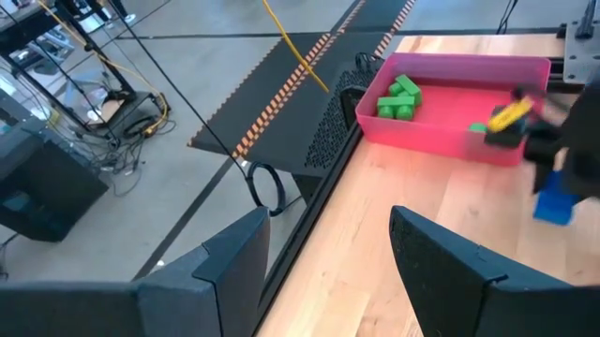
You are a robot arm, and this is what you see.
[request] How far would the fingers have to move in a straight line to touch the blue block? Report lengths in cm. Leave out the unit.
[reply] 34.0
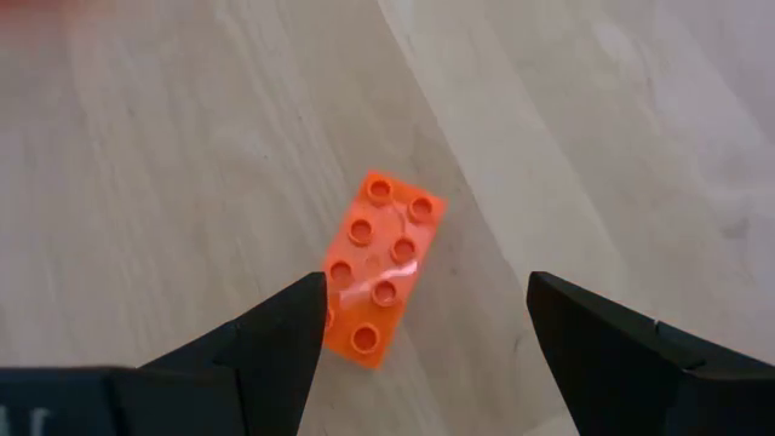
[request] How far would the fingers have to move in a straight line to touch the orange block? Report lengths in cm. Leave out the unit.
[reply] 3.1
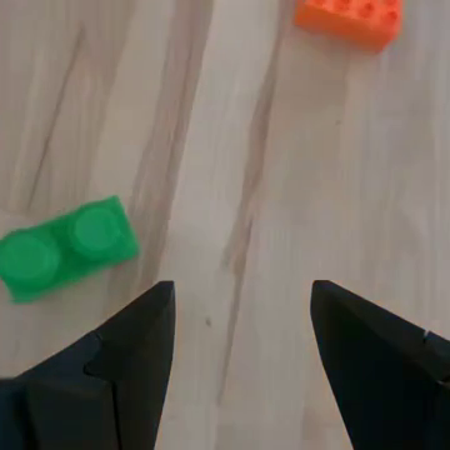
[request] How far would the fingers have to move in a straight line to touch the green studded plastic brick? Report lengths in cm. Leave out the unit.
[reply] 10.4
